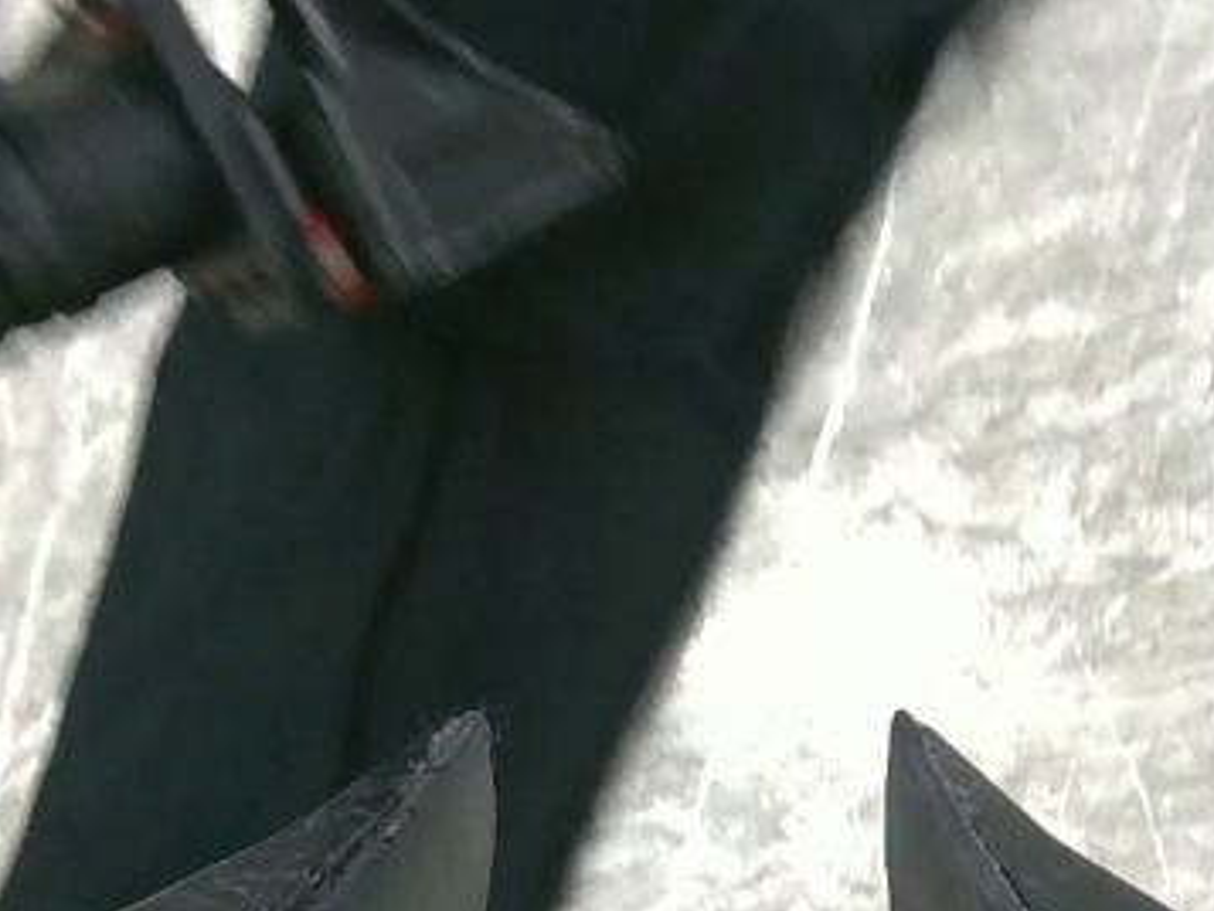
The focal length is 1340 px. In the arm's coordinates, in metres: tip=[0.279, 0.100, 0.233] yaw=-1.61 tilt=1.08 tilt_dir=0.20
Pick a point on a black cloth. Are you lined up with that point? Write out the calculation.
Black cloth: pixel (413, 518)
Spot straight below the gripper: (1063, 775)
Error right in the picture ≈ -0.207 m
Error up in the picture ≈ 0.084 m
Picture right, in the arm's axes = (cos(yaw), sin(yaw)) = (cos(-1.61), sin(-1.61)) = (-0.039, -0.999)
Picture up, in the arm's axes = (-sin(yaw), cos(yaw)) = (0.999, -0.039)
Move = error right × picture right + error up × picture up = -0.207 × (-0.039, -0.999) + 0.084 × (0.999, -0.039) = (0.092, 0.204) m
Goal = tip + move = (0.279, 0.100) + (0.092, 0.204) = (0.371, 0.304) m
Length of the move = √(0.092² + 0.204²) = 0.224 m
Lined up (within 0.02 m)? 0.224 ≥ 0.02, so no
